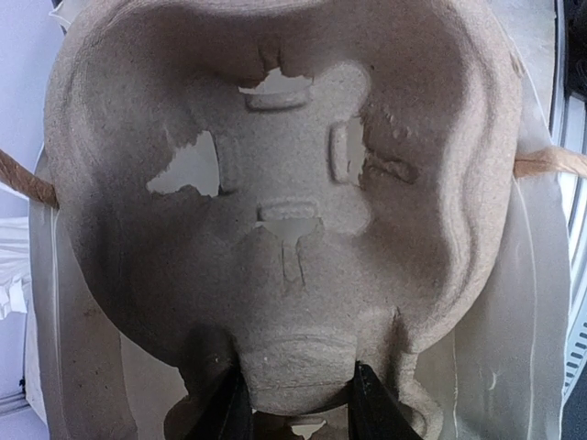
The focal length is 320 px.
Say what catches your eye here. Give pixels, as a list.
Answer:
- pulp carrier (285, 211)

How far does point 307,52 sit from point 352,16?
0.056 feet

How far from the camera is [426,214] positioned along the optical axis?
0.253 feet

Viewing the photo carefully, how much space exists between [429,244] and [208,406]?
0.226 ft

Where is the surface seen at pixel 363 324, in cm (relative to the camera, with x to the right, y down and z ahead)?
(1.9, 2.8, 8.3)

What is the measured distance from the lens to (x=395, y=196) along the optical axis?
8.9 cm

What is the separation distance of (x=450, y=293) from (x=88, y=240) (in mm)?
92

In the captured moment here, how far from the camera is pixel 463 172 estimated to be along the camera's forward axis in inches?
2.63

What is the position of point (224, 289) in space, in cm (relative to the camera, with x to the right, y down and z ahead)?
(-2.0, 2.0, 9.1)

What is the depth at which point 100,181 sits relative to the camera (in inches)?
2.81

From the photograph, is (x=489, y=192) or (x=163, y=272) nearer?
(x=489, y=192)

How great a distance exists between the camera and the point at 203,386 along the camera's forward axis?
80 millimetres

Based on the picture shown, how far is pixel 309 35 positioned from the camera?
7.1cm

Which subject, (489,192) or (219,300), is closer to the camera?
(489,192)

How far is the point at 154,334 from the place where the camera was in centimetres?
8.0

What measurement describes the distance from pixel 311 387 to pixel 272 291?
0.096ft

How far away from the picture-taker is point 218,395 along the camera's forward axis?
0.074 meters
